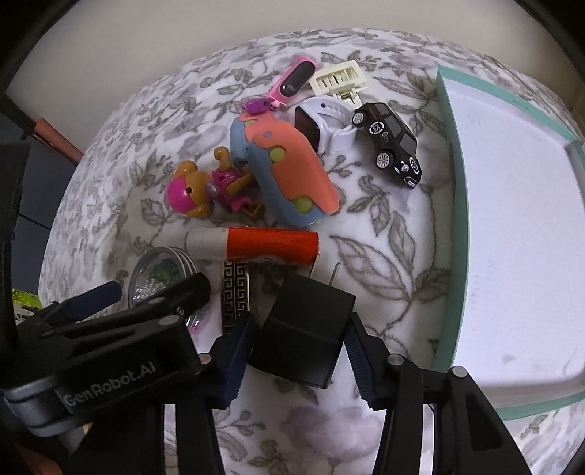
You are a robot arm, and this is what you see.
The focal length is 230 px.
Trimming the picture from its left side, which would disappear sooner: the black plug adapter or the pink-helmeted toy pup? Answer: the pink-helmeted toy pup
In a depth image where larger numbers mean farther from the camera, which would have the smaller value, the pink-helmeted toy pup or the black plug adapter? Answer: the black plug adapter
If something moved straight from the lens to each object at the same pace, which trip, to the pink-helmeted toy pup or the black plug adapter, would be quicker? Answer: the black plug adapter
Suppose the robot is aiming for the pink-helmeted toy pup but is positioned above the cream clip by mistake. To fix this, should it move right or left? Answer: left
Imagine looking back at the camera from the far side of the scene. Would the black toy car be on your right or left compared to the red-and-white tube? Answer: left
